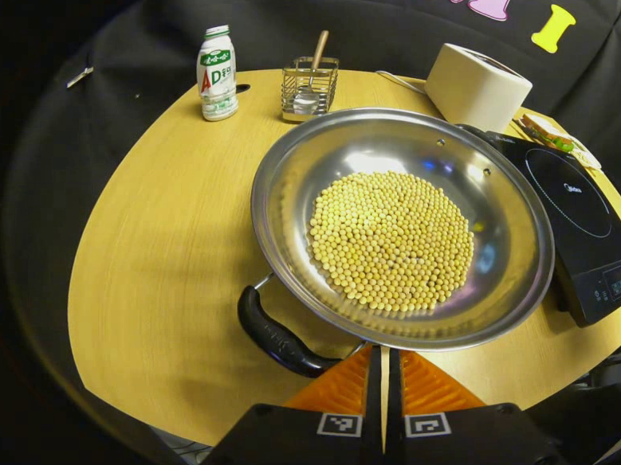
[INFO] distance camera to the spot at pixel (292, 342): 146 mm
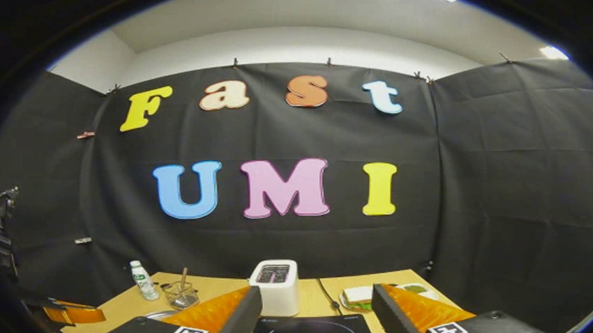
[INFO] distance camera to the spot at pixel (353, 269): 832 mm
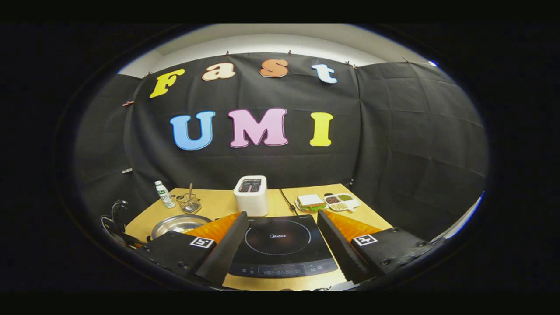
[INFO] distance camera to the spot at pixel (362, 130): 858 mm
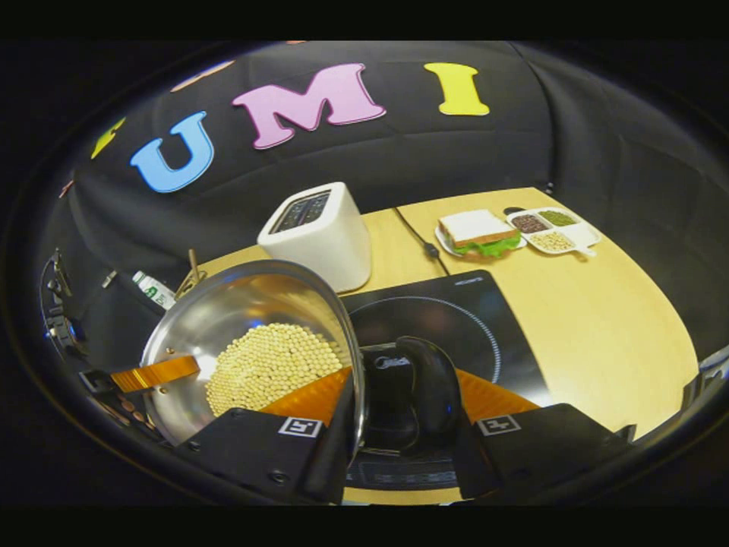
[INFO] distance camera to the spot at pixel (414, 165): 580 mm
